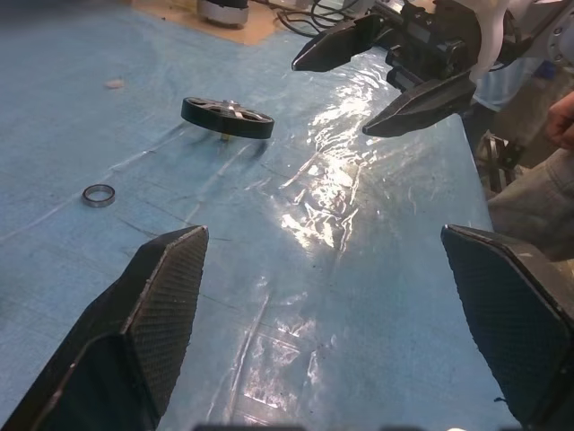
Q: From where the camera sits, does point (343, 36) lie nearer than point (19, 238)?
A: no
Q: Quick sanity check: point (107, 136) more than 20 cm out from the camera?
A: yes
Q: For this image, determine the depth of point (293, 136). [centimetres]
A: Around 35.5 cm.
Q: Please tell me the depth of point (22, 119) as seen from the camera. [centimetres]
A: 28.4 cm.
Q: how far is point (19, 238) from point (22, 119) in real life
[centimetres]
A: Looks like 14.1 cm.
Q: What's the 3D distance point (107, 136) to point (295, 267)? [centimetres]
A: It comes to 19.3 cm.
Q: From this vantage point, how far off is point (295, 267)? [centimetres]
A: It's about 22.3 cm away.
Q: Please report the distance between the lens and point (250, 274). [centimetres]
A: The depth is 21.1 cm.
